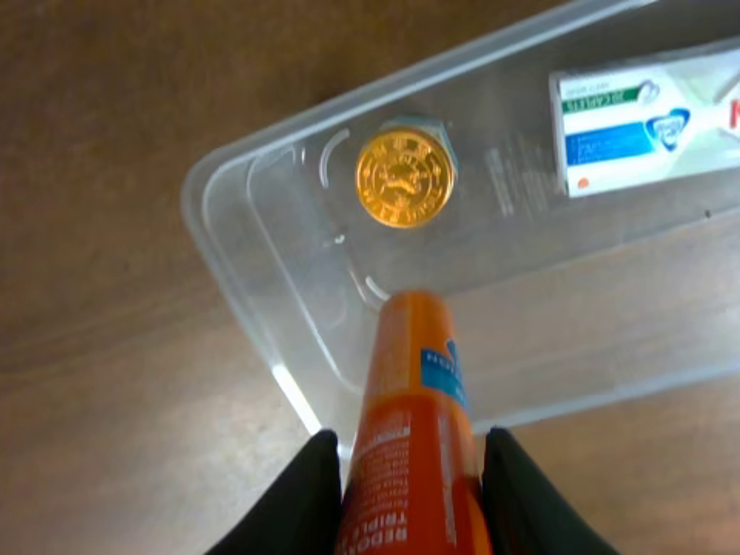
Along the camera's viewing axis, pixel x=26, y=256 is 12.2 inches out.
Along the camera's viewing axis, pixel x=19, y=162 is 11.3 inches out.
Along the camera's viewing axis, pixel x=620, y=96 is 7.7 inches out.
